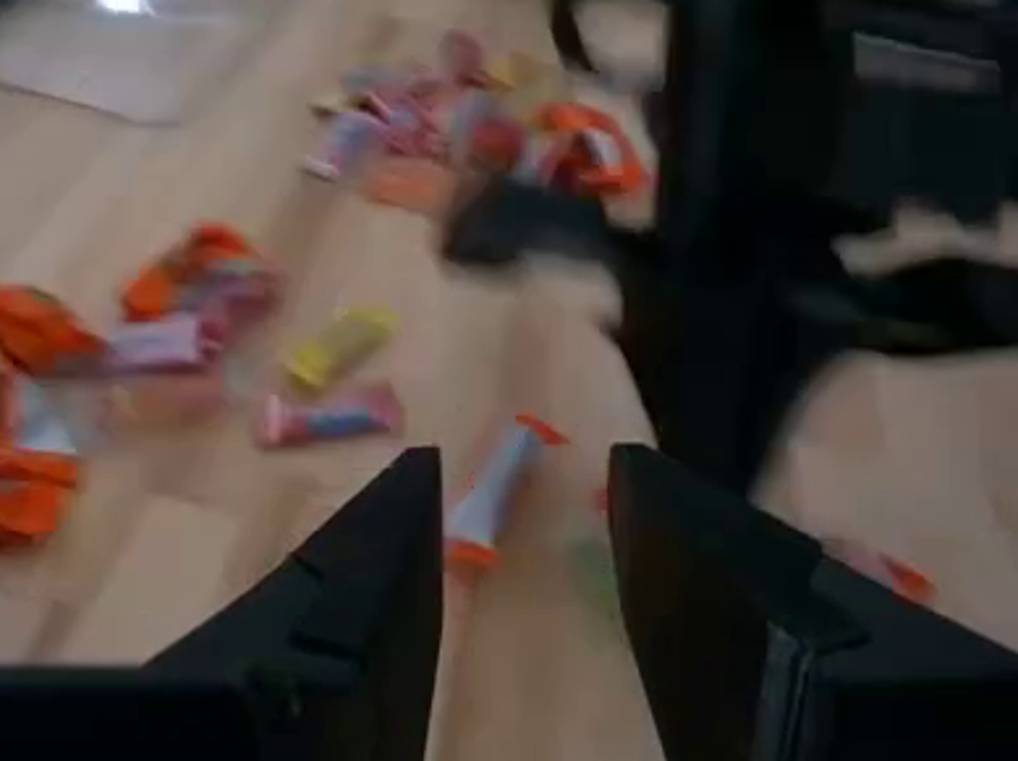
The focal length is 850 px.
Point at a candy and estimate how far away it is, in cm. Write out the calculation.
Location: (359, 411)
Edges: (258, 423), (399, 407)
Size in the image = sqrt((399 - 258)**2 + (423 - 407)**2) = 142 px
Physical size ~ 6.1 cm
Distance from the camera = focal length * physical size / size in the image = 850 * 6.1 / 142 = 36.5 cm
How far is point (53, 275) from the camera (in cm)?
41.8
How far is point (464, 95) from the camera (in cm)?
55.2
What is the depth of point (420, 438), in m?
0.38
